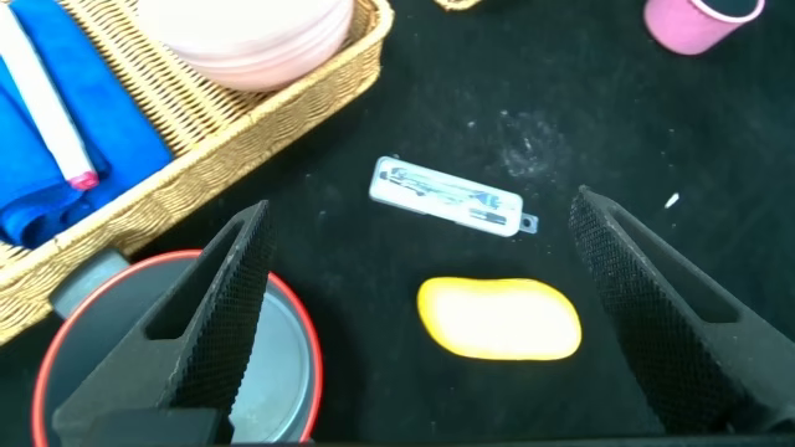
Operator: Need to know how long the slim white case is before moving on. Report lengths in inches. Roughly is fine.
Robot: Roughly 5 inches
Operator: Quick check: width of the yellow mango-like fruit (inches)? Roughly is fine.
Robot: Roughly 2 inches
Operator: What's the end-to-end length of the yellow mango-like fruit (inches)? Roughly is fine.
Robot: Roughly 4 inches
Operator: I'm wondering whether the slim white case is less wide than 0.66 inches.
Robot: No
